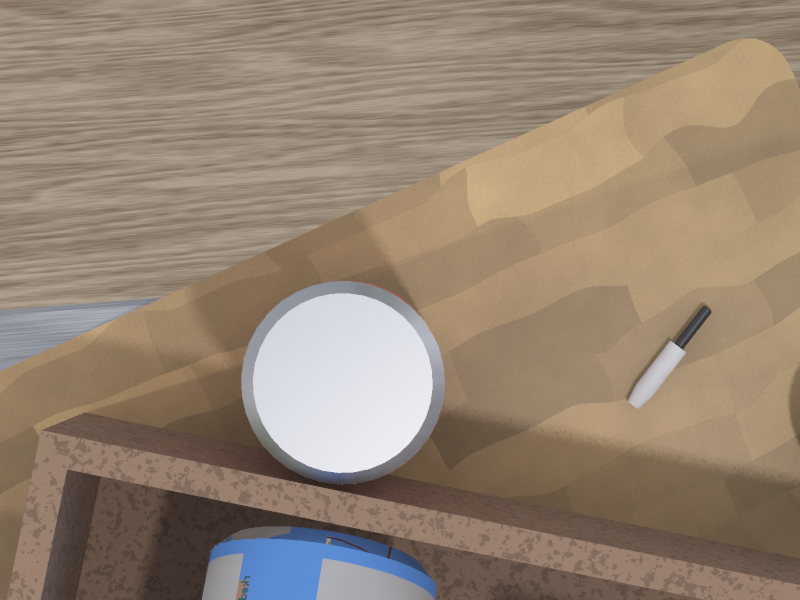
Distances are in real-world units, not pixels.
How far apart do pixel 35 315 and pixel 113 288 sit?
0.67 m

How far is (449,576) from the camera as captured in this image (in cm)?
98.4

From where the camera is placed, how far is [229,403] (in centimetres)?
98.6

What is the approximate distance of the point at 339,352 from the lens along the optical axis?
0.86 meters

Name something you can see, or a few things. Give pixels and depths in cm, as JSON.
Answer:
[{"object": "plug", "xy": [666, 362], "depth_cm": 97.9}]

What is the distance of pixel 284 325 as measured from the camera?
0.86 m

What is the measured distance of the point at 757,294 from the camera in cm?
98.6

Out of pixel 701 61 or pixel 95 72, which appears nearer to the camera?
pixel 701 61

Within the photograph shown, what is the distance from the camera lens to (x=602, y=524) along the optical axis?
955 mm

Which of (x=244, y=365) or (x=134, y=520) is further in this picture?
(x=134, y=520)

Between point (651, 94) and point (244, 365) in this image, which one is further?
point (651, 94)

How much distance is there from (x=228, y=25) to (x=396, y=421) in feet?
2.72

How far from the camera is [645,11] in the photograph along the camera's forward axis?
1.66 metres

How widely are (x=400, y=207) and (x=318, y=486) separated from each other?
0.15 m

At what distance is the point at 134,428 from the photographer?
957 mm

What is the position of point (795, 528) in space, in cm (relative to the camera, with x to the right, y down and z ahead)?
(14.6, 8.4, 98.7)

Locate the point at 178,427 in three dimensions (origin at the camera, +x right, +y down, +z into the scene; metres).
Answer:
(-0.082, 0.047, 0.986)

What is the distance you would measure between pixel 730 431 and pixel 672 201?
3.44 inches
